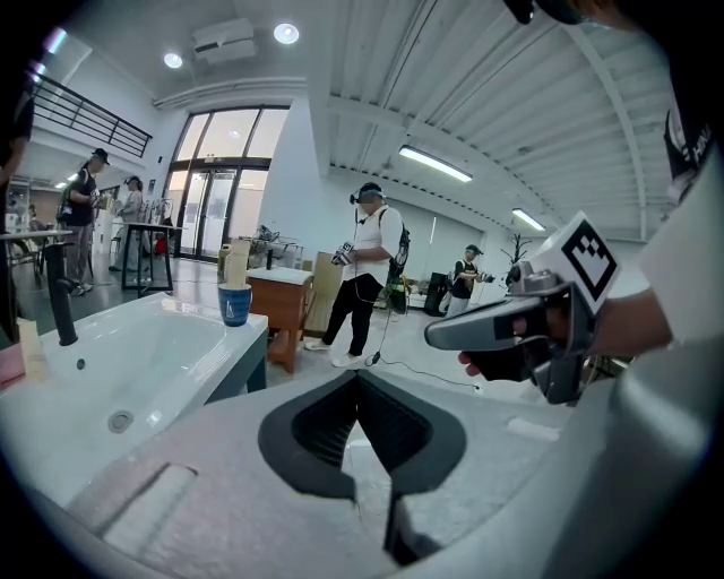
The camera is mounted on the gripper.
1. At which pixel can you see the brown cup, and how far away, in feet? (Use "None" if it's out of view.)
None
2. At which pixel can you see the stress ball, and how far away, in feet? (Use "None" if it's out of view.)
None
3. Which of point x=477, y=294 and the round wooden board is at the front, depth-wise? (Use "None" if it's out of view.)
None
4. Give a pixel on the cup, and its distance along the optical axis in feet. (Use "None" if it's out of view.)
x=235, y=302, 1.1 ft
